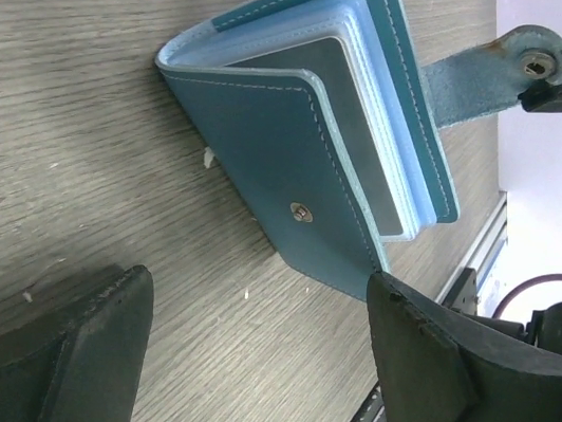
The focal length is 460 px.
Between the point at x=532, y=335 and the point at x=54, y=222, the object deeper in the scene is the point at x=532, y=335.
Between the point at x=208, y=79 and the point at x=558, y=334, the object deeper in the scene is the point at x=558, y=334.
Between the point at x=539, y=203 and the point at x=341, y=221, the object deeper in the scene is the point at x=539, y=203.
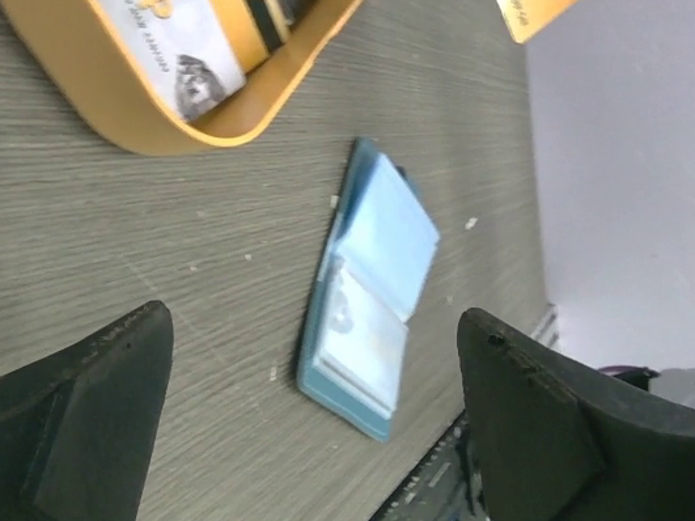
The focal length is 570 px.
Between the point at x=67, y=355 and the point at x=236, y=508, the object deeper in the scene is the point at x=236, y=508.
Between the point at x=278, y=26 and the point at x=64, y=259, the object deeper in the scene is the point at x=278, y=26.
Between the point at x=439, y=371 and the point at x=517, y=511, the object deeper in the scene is the point at x=439, y=371.
